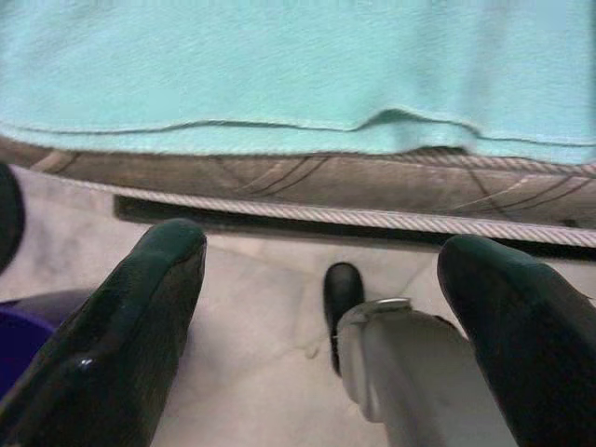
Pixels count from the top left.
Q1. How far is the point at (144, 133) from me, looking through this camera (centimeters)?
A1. It's about 20.6 cm away.

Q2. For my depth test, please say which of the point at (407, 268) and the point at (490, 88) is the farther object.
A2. My answer is the point at (407, 268).

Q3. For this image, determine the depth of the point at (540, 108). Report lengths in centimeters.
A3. Estimated at 18.9 cm.

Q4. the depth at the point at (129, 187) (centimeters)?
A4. 26.8 cm.

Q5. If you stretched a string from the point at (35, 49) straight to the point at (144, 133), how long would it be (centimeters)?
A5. That's roughly 7.5 cm.

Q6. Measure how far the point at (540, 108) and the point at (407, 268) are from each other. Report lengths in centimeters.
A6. I get 46.9 cm.

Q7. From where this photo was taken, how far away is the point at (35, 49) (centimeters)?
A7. The camera is 20.4 cm from the point at (35, 49).

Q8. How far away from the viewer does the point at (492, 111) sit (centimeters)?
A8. Around 19.0 cm.

